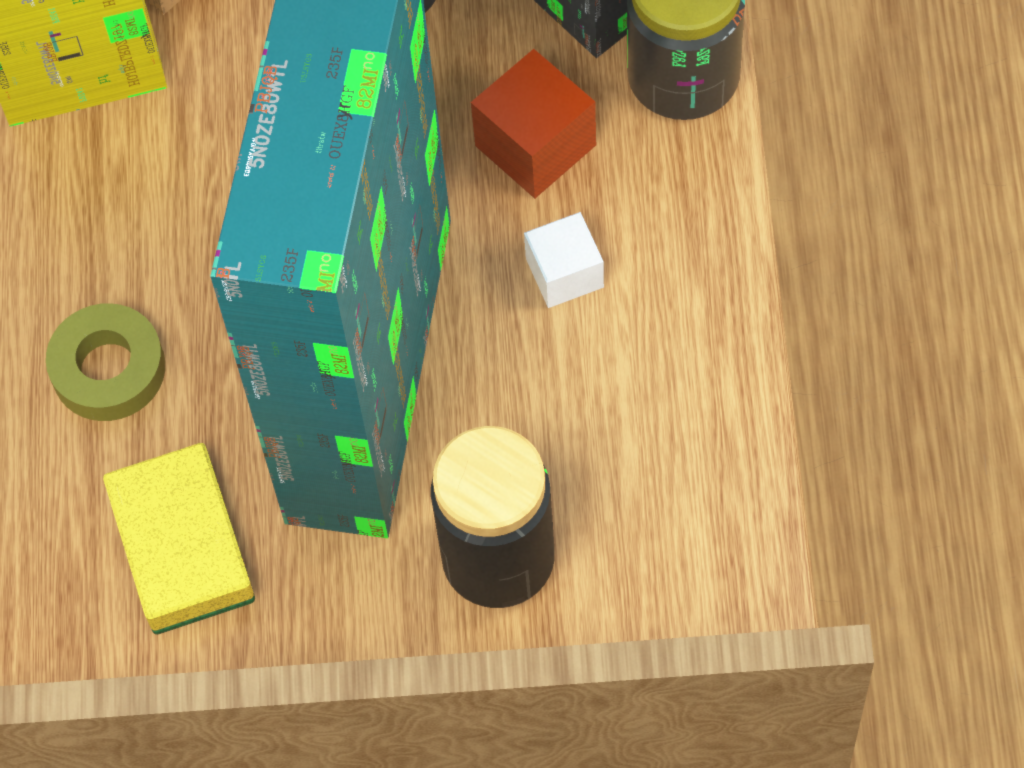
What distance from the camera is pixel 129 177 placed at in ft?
5.53

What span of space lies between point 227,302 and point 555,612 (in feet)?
1.06

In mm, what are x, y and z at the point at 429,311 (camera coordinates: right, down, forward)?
(-48, -42, 1623)

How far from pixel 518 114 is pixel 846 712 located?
412 mm

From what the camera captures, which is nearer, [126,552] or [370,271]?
[370,271]

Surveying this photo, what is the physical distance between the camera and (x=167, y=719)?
138.9 cm

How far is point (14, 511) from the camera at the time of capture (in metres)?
1.60

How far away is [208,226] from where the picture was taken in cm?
166.9

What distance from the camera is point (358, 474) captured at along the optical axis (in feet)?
4.92

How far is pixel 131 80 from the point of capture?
1692mm

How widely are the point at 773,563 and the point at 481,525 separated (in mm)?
197

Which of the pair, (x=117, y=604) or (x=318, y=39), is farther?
(x=117, y=604)

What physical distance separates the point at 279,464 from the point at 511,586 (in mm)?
143

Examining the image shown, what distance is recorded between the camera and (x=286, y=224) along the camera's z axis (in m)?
1.32

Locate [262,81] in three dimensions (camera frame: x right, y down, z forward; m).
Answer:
(-0.120, -0.145, 1.350)

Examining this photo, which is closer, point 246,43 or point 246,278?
point 246,278

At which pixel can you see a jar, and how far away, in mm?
(493, 517), 1454 mm

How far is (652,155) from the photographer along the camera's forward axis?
1677mm
